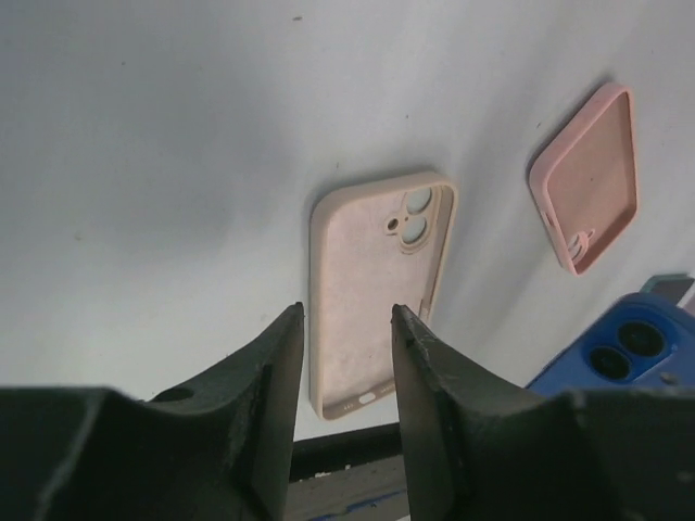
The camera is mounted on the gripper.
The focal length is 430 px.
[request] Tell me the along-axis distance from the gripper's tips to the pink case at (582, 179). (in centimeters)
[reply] Roughly 13.4 cm ahead of the tips.
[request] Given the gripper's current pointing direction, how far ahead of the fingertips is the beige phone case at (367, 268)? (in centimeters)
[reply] 5.3 cm ahead.
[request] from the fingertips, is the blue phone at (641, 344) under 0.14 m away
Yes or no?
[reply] yes
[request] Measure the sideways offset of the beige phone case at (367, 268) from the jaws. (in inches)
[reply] Close to 0.4 in right.
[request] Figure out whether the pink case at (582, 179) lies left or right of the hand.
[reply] That's right.
